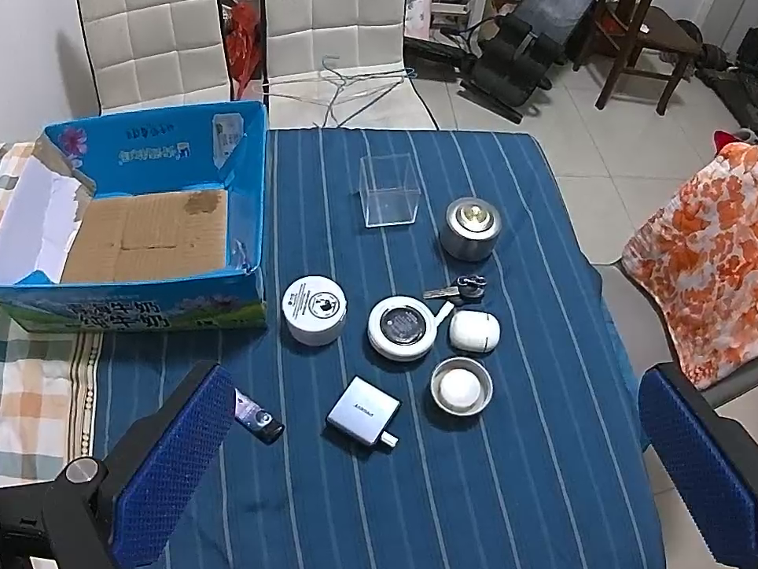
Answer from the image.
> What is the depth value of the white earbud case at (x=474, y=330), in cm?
It's 50.9 cm away.
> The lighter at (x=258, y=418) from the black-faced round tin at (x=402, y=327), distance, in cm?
Straight line: 17.5 cm.
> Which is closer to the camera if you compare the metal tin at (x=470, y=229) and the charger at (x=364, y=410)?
The charger is the nearer one.
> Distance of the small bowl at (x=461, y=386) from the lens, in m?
I'd say 0.468 m.
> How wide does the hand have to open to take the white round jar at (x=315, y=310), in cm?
6.8 cm, roughly.
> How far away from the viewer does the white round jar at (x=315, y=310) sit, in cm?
It's about 47.8 cm away.
